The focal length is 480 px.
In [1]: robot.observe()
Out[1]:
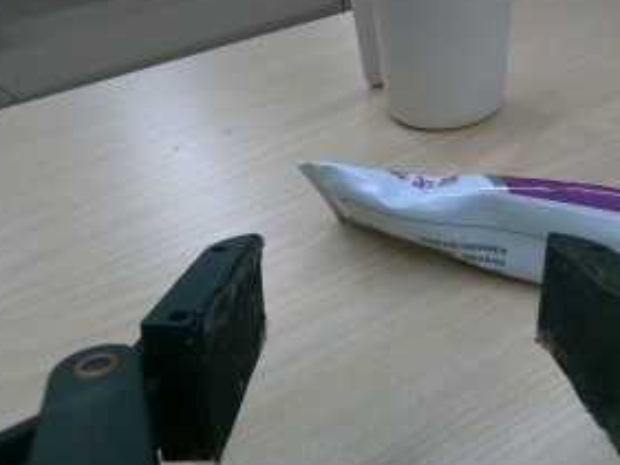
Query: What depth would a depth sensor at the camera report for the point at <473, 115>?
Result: Approximately 25.1cm.
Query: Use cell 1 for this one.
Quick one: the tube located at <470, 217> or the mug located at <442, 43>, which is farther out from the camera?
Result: That would be the mug.
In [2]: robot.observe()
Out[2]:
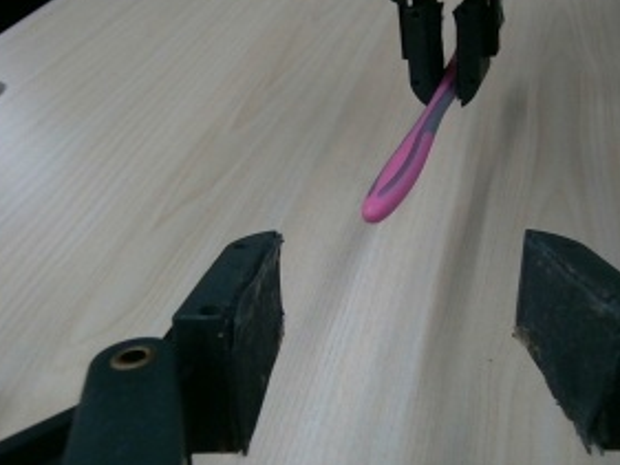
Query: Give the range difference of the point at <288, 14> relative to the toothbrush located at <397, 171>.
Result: It's 25.2cm farther away.
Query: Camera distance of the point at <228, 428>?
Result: It's about 7.5cm away.
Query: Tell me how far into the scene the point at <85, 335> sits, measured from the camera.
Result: About 22.3cm from the camera.
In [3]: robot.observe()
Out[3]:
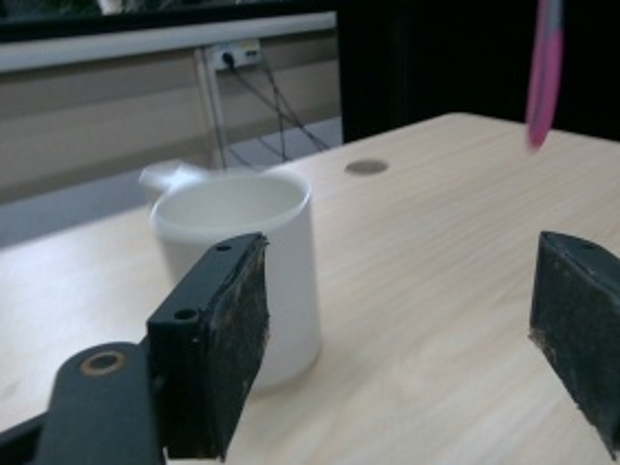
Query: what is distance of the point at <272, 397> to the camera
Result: 24.5cm from the camera.
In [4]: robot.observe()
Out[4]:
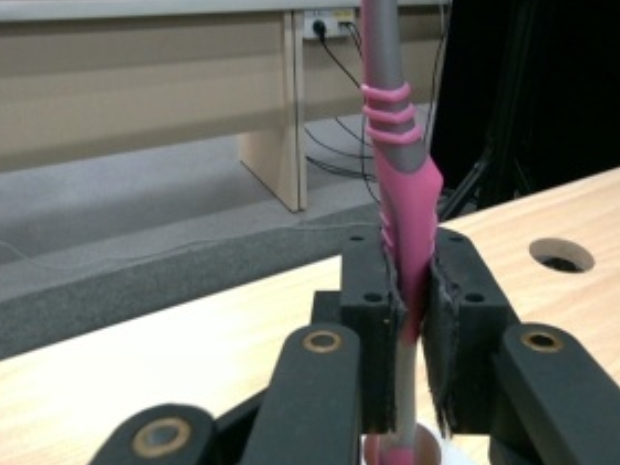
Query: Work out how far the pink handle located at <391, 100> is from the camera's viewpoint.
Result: The pink handle located at <391, 100> sits about 7.7cm away.
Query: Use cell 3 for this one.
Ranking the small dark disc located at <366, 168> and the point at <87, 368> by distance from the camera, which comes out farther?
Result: The small dark disc located at <366, 168> lies farther out.
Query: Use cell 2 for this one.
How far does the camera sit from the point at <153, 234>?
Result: 25.9cm from the camera.
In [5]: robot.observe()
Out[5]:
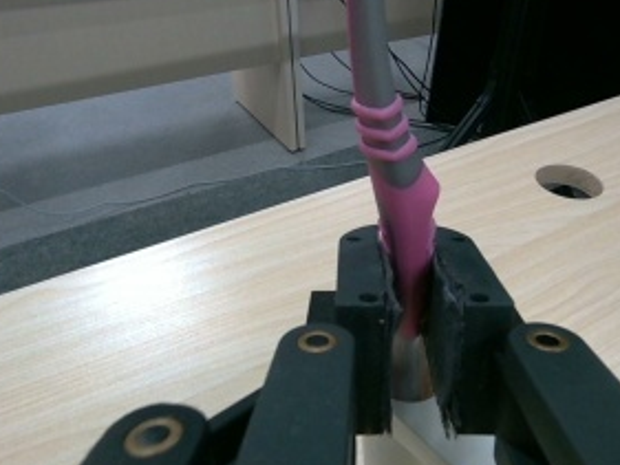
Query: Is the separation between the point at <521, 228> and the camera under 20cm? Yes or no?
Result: No.
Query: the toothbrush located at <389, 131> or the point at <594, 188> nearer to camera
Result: The toothbrush located at <389, 131> is closer.
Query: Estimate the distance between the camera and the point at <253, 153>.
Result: 174.5cm from the camera.
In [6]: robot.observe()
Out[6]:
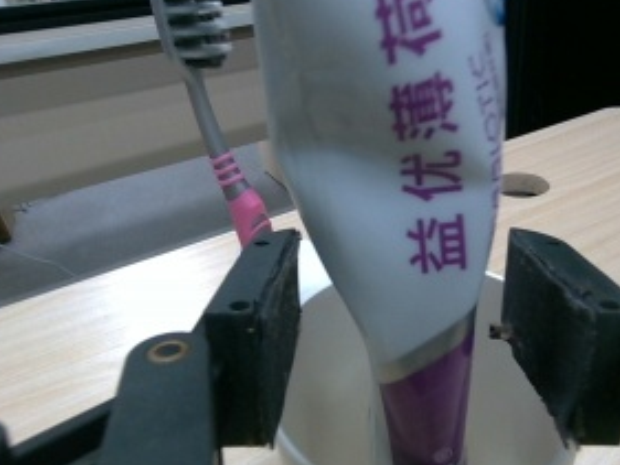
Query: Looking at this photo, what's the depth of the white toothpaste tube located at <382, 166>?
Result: Roughly 6.5cm from the viewpoint.
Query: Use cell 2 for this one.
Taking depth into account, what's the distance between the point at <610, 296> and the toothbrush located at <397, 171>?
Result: 10.2cm or so.
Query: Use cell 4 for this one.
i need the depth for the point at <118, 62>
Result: Maybe 127.9cm.
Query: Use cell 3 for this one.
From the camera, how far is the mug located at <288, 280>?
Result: That's 22.4cm.
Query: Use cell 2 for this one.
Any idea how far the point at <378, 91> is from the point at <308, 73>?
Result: Around 6.1cm.
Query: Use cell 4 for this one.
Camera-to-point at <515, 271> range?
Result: Roughly 34.0cm.
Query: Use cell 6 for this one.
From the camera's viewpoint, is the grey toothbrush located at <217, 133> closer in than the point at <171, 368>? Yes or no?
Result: No.
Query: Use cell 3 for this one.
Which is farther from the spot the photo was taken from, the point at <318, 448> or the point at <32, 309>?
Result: I'd go with the point at <32, 309>.
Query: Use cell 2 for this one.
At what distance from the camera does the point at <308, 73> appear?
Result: Close to 34.0cm.
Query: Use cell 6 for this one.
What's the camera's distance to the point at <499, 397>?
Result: Close to 14.6cm.
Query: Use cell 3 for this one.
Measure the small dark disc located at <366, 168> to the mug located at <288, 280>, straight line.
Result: Estimated: 32.7cm.
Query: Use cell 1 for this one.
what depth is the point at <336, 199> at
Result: 18.3cm from the camera.
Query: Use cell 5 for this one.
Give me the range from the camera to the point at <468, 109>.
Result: It's roughly 142.3cm from the lens.
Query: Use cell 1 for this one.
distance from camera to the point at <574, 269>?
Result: That's 8.4cm.
